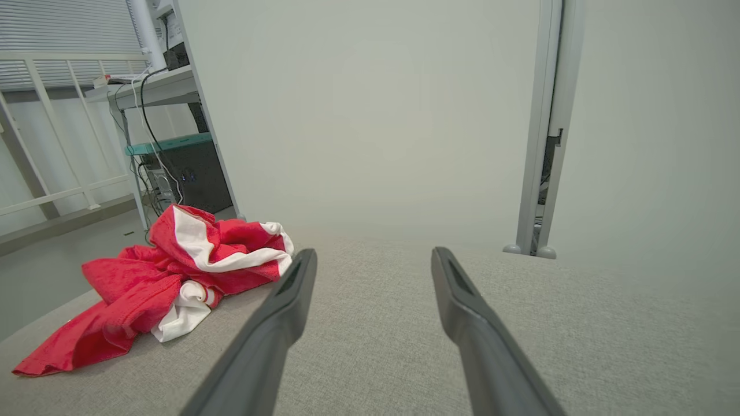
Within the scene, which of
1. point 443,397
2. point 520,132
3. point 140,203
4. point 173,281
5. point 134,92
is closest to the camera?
point 443,397

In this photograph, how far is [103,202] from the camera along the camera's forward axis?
1.747 m

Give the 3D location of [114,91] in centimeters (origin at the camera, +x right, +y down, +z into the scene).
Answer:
(-104.3, -47.7, 113.3)

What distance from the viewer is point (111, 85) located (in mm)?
1131

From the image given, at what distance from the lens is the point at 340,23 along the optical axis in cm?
62.4

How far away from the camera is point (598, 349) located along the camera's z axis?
0.763 ft

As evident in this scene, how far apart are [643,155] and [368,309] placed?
56.3 cm

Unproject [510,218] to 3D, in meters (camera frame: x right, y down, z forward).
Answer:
(0.317, 0.025, 0.636)

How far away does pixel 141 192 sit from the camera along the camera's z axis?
1.360m

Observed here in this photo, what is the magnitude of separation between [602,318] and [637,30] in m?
0.470

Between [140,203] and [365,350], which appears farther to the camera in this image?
[140,203]

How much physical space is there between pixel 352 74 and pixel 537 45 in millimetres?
375

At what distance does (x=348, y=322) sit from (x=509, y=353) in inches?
9.48

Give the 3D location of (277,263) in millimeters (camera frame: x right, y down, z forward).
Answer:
(-112, 69, 350)

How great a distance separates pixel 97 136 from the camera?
1.685 metres

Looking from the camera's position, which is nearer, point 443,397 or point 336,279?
point 443,397

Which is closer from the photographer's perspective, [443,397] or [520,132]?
[443,397]

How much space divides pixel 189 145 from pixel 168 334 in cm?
124.8

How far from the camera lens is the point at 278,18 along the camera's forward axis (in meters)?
0.680

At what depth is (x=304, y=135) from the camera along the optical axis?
0.788m

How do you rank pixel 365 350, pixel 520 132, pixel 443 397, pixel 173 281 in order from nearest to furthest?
1. pixel 443 397
2. pixel 365 350
3. pixel 173 281
4. pixel 520 132

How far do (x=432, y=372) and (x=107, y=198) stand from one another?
2.309 m

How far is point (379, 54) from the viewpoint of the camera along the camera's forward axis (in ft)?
2.024
